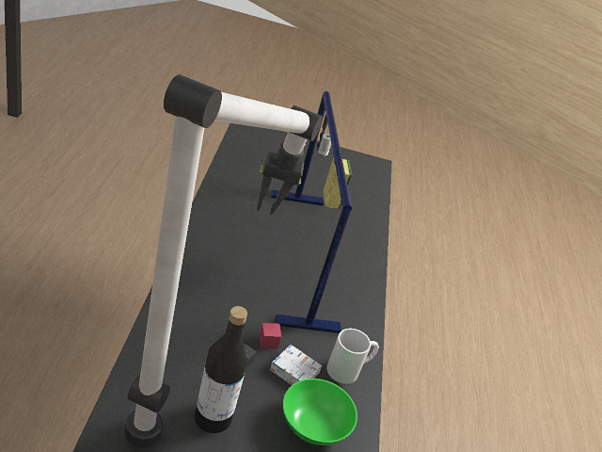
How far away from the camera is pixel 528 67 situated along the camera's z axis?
455.5 centimetres

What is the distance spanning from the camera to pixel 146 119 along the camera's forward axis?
3.988 metres

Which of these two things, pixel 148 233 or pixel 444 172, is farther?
pixel 444 172

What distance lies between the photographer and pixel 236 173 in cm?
208.9

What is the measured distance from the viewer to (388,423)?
2.626m

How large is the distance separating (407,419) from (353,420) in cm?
135.5

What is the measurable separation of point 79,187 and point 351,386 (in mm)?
2244

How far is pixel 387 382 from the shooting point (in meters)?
2.789

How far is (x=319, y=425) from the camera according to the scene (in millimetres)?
1411

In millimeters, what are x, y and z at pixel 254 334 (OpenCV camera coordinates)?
(-108, 252, 1576)

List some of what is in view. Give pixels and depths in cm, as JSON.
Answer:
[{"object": "sponge", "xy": [333, 185], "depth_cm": 160.4}, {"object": "box", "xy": [294, 365], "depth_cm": 149.2}]

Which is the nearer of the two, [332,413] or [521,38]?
[332,413]

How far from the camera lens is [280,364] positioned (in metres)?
1.485

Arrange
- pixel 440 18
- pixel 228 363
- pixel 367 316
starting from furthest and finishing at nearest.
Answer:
pixel 440 18 > pixel 367 316 > pixel 228 363

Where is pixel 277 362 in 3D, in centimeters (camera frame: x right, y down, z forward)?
(-5.1, 29.9, 149.0)

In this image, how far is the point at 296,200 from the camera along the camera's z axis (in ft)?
6.687

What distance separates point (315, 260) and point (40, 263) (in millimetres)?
1537

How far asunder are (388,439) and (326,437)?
126.6 centimetres
